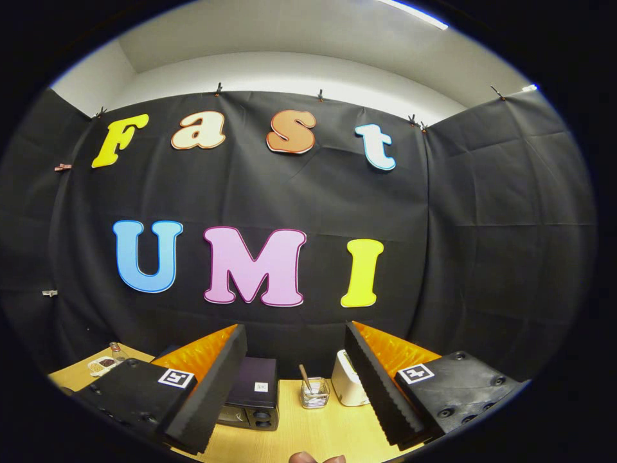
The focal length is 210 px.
1. Could you work out the distance between the point at (x=395, y=151) and the white appliance at (x=348, y=379)?
97 cm
2. is the white appliance at (x=348, y=379) behind the point at (x=222, y=240) depth-wise
No
3. Guess how far the point at (x=209, y=91) is from the lens.
67 cm
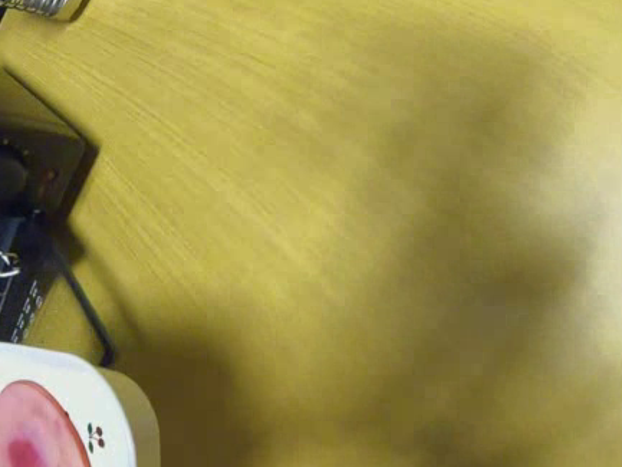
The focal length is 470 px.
4. Could you work out the distance between the point at (x=480, y=375) and the wooden table at (x=440, y=209)?
8 cm
5. is the wooden table at (x=440, y=209) behind the point at (x=197, y=351) depth-wise
No
6. Guess how far the point at (x=306, y=308) is from the lens.
23 cm
